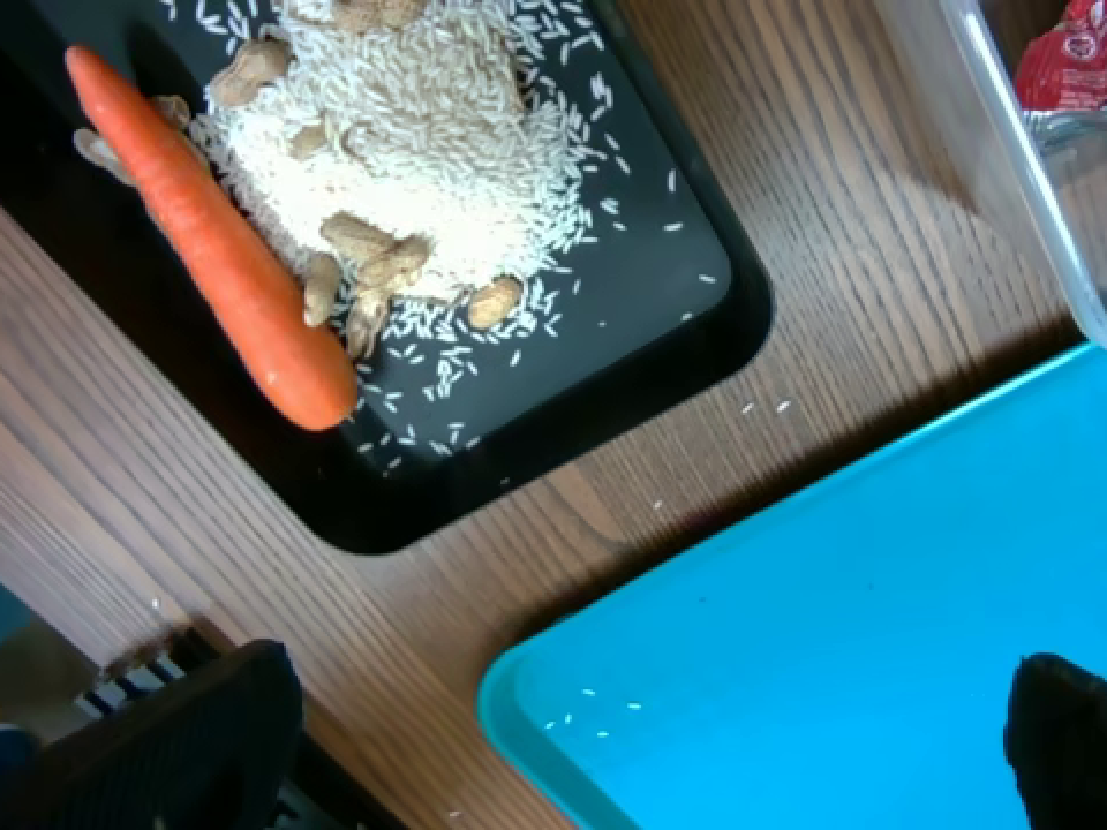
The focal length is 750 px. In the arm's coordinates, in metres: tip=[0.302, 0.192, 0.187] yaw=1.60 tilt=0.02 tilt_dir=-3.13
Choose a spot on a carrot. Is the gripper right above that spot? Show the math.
Carrot: pixel (296, 360)
Where the gripper would land: (654, 281)
Offset right in the picture ≈ -0.123 m
Offset up in the picture ≈ -0.022 m
Picture right, in the arm's axes = (cos(yaw), sin(yaw)) = (cos(1.60), sin(1.60)) = (-0.029, 1.000)
Picture up, in the arm's axes = (-sin(yaw), cos(yaw)) = (-1.000, -0.029)
Move = offset right * picture right + offset up * picture up = -0.123 * (-0.029, 1.000) + (-0.022) * (-1.000, -0.029) = (0.026, -0.122) m
Target = tip + move = (0.302, 0.192) + (0.026, -0.122) = (0.328, 0.070) m
Length of the move = sqrt(0.026^2 + (-0.122)^2) = 0.125 m
Lined up (within 0.02 m)? 0.125 >= 0.02, so no
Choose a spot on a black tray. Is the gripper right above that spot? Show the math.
Black tray: pixel (660, 330)
Where the gripper would land: (654, 281)
Offset right in the picture ≈ 0.002 m
Offset up in the picture ≈ -0.018 m
Picture right, in the arm's axes = (cos(yaw), sin(yaw)) = (cos(1.60), sin(1.60)) = (-0.029, 1.000)
Picture up, in the arm's axes = (-sin(yaw), cos(yaw)) = (-1.000, -0.029)
Move = offset right * picture right + offset up * picture up = 0.002 * (-0.029, 1.000) + (-0.018) * (-1.000, -0.029) = (0.018, 0.003) m
Target = tip + move = (0.302, 0.192) + (0.018, 0.003) = (0.320, 0.195) m
Length of the move = sqrt(0.018^2 + 0.003^2) = 0.018 m
Lined up (within 0.02 m)? 0.018 < 0.02, so yes
